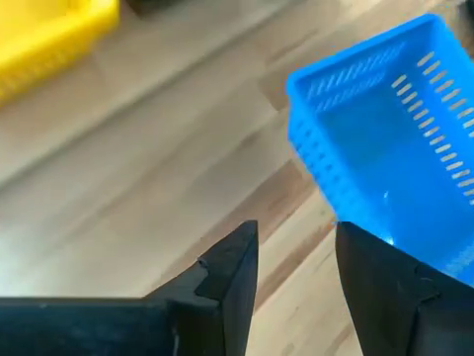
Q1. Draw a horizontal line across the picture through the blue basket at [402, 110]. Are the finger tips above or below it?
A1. below

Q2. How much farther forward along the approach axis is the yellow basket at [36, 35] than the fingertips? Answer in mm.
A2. 57 mm

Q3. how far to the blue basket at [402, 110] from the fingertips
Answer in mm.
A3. 292 mm

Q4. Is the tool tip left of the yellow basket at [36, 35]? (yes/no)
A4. no

